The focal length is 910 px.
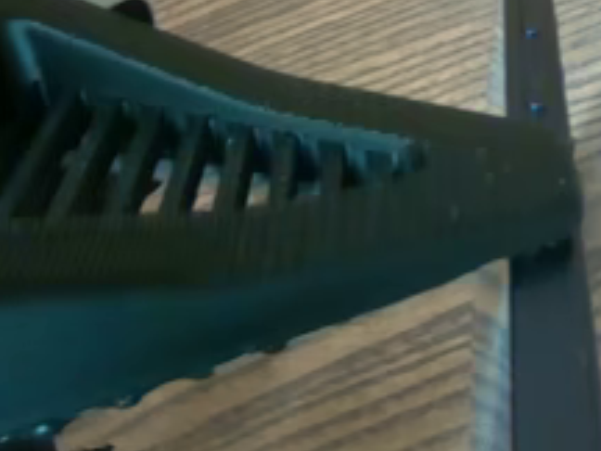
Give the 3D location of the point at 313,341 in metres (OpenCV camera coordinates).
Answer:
(0.005, 0.034, 0.269)

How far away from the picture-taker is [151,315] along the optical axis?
0.242 ft

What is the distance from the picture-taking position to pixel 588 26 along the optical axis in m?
0.250

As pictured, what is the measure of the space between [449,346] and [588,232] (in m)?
0.050

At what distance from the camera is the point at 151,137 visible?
0.097 meters

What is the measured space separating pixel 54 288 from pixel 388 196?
0.028 m

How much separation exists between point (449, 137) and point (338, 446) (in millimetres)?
187

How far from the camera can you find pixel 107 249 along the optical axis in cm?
7.3

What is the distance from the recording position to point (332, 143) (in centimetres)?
8.8

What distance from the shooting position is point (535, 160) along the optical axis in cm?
8.6

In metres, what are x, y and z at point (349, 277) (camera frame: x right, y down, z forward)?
(0.004, 0.004, 0.077)

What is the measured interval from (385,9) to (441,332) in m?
0.104

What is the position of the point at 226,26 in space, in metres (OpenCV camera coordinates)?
(-0.023, -0.066, 0.313)

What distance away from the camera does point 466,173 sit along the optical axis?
82 mm

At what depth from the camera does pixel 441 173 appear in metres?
0.082

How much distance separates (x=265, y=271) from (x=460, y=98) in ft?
0.658

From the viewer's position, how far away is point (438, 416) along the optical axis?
245 millimetres

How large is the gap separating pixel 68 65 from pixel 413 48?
19.0 cm
